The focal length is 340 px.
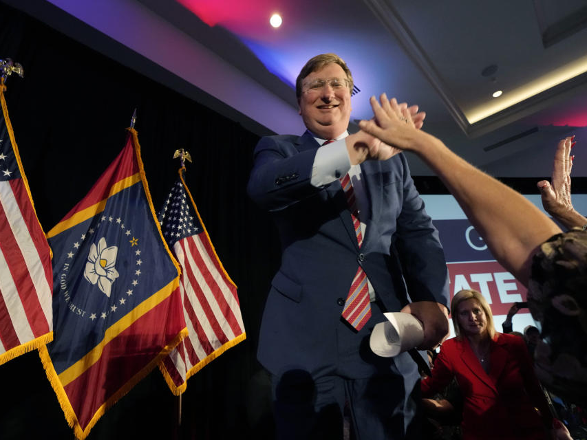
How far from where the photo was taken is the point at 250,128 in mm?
4865

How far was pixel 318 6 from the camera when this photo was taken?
3622mm

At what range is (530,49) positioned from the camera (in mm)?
4487

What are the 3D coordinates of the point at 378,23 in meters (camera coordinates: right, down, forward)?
(0.94, -2.18, 3.81)

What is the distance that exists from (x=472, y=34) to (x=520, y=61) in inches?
41.9

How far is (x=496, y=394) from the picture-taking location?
2.33m

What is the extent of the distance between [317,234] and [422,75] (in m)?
4.46

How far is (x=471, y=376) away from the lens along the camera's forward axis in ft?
8.04

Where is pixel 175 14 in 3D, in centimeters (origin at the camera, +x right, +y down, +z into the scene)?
(-125, -217, 361)

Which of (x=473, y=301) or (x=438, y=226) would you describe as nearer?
(x=473, y=301)

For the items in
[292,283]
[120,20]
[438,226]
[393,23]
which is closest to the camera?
[292,283]

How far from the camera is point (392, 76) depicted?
4.67 metres

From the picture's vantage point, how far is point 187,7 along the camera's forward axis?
3.54m

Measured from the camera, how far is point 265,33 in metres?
3.95

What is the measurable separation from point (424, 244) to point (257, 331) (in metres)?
3.43

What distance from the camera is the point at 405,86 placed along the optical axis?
485 cm

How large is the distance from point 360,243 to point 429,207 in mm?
5329

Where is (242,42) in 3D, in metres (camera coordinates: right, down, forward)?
(-0.60, -2.10, 4.05)

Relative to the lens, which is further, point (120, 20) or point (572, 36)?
point (572, 36)

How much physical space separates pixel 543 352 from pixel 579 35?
5.63 metres

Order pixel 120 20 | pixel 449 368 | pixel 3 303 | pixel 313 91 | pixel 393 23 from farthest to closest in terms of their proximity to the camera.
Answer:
pixel 393 23, pixel 120 20, pixel 449 368, pixel 3 303, pixel 313 91

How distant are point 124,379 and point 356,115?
4.74 m

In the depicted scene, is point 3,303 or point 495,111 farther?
point 495,111
